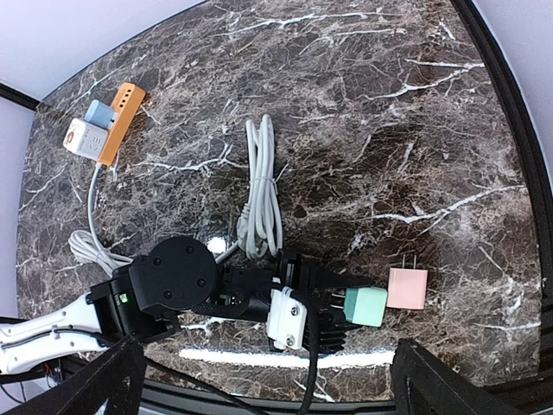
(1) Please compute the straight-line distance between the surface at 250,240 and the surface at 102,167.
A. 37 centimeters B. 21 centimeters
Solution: A
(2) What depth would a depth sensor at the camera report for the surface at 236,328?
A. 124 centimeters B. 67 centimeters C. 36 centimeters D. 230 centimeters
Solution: C
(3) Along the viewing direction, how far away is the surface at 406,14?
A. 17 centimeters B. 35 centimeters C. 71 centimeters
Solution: B
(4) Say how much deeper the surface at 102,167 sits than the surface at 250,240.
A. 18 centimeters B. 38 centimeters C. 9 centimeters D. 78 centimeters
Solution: A
